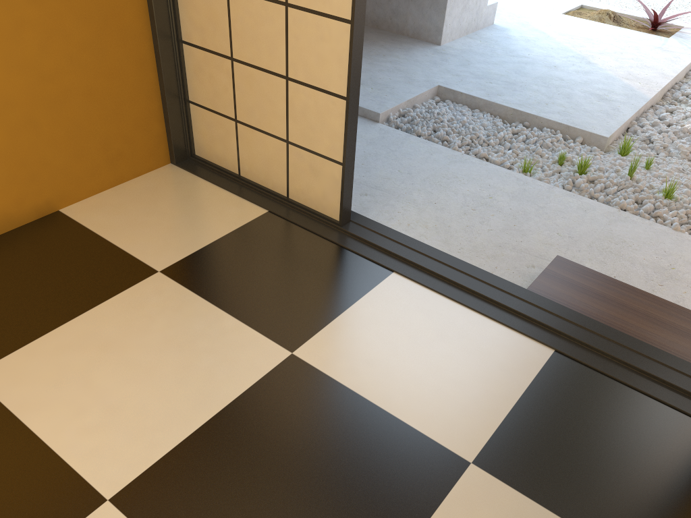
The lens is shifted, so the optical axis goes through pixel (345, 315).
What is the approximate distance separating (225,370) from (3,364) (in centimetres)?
68

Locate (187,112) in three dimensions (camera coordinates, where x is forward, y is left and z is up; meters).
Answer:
(2.75, 0.73, 0.94)

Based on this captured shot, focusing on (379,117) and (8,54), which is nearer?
(8,54)

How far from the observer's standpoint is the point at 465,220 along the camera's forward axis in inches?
114

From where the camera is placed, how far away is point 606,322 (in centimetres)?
220

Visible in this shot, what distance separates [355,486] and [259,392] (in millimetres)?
427

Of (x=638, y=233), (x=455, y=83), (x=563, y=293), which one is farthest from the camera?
(x=455, y=83)

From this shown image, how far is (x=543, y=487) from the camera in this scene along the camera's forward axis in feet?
5.27

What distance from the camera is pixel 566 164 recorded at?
11.3 feet

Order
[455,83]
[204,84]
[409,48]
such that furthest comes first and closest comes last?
[409,48] → [455,83] → [204,84]

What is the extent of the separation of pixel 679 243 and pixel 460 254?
1.09 meters

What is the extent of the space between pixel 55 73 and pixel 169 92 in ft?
1.68

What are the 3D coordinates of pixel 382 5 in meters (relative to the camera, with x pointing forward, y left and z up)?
(4.93, -0.30, 2.56)

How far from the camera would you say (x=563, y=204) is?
10.1 ft

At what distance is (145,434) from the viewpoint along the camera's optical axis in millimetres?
1666

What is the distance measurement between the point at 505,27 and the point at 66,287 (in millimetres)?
4678

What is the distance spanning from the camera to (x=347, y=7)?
1.99 meters

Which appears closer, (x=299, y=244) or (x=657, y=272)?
(x=299, y=244)

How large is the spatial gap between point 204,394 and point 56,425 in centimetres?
41

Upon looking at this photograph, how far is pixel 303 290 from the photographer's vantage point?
2194 millimetres

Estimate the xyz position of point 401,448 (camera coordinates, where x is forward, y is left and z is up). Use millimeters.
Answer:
(1681, -157, -375)

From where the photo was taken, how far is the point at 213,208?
102 inches

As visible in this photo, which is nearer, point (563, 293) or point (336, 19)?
point (336, 19)
